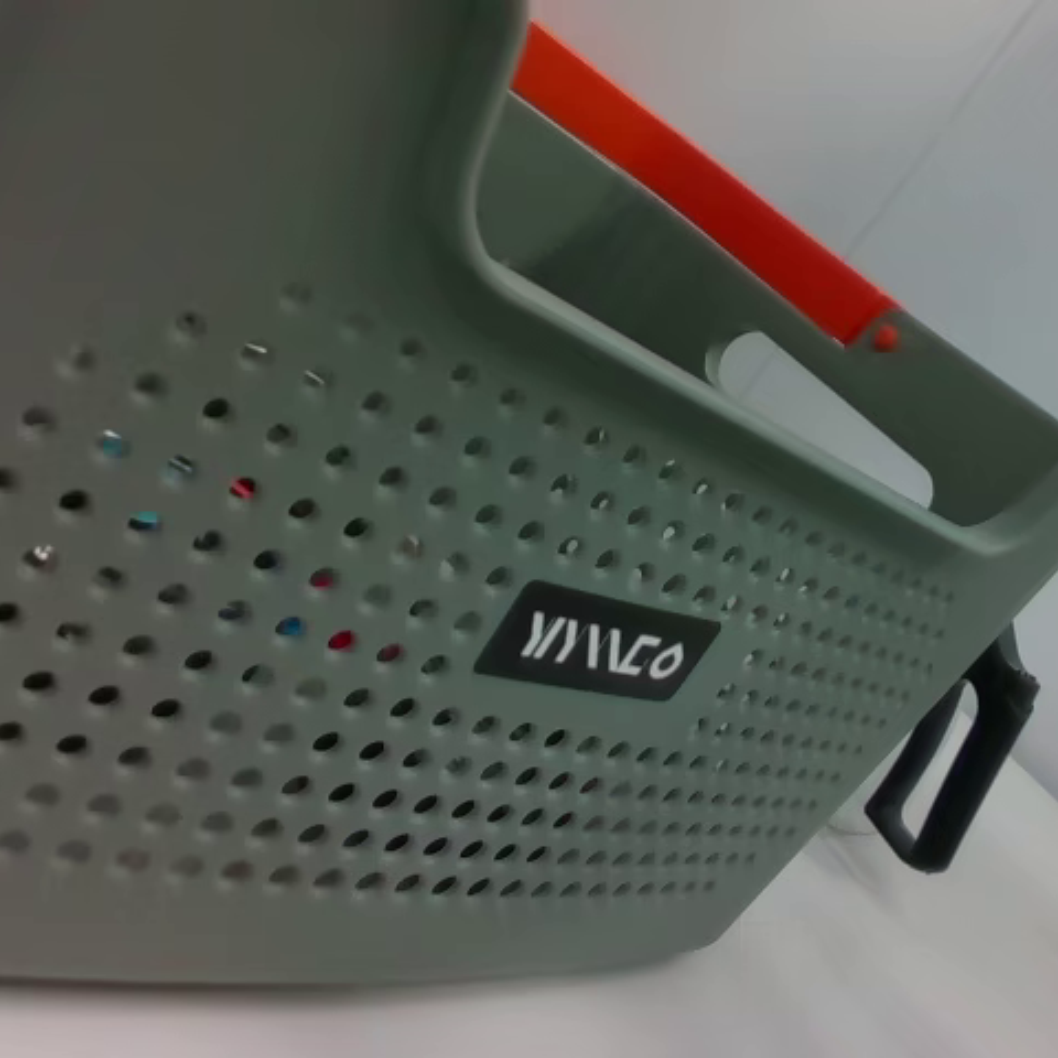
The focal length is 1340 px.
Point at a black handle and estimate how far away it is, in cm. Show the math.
Position in the image: (1008, 688)
Opposite edges: (897, 851), (1018, 660)
Span in the image = √((1018 − 897)² + (851 − 660)²) = 226 px
True span ≈ 9.3 cm
Distance from the camera = focal length × true span ÷ span in the image = 1340 × 9.3 ÷ 226 = 55.1 cm
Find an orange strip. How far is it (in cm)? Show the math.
Position in the image: (558, 82)
Opposite edges: (679, 211), (716, 163)
Span in the image = √((716 − 679)² + (211 − 163)²) = 61 px
True span ≈ 2.2 cm
Distance from the camera = focal length × true span ÷ span in the image = 1340 × 2.2 ÷ 61 = 48.3 cm
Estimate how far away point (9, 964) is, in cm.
22.8
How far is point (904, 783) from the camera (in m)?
0.558
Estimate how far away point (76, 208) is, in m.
0.159
